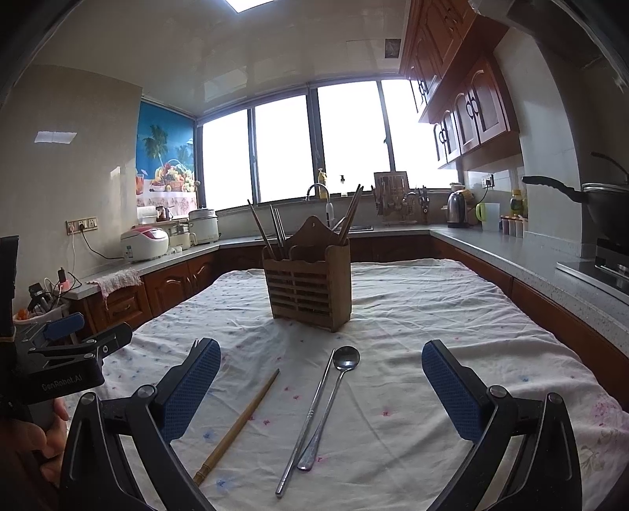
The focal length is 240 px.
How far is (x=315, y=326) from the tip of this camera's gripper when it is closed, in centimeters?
28.7

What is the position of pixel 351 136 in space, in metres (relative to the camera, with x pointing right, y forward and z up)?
(0.291, 1.978, 1.227)

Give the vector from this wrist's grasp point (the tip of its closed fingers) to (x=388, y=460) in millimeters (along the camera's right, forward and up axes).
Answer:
(54, 15, -118)

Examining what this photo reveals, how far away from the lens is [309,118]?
6.545ft

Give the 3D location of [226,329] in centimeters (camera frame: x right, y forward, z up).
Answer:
(-17.3, 41.8, -11.2)

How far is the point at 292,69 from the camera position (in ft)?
5.28

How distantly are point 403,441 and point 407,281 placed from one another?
0.47m

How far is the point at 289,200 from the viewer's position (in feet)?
7.09

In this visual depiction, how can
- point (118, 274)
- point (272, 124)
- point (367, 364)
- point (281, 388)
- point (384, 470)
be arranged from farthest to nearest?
point (272, 124)
point (118, 274)
point (367, 364)
point (281, 388)
point (384, 470)

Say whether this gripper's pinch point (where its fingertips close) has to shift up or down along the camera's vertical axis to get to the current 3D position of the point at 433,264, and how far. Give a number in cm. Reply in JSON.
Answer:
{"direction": "up", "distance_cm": 5.1}

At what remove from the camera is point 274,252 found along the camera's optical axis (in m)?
0.46

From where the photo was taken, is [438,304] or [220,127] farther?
[220,127]

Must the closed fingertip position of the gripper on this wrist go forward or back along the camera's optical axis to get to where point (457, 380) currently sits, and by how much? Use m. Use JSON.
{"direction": "back", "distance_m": 0.058}

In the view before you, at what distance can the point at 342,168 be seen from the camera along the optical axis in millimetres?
2059

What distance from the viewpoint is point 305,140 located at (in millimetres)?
2071

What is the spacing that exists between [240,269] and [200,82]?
176.0 centimetres

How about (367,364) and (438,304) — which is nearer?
(367,364)

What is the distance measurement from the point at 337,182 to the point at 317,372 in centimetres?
200.8

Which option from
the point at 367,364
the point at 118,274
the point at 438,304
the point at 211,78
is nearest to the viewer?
the point at 367,364

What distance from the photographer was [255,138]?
215.2 cm

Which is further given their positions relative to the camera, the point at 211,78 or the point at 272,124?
the point at 272,124

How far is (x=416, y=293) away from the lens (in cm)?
50.4

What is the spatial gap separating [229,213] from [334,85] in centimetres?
167.4

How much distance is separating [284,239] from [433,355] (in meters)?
0.42

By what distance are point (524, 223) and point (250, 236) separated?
6.814ft

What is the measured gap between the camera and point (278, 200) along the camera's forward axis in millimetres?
2189

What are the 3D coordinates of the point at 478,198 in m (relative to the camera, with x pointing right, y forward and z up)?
(1.255, 1.553, 0.558)
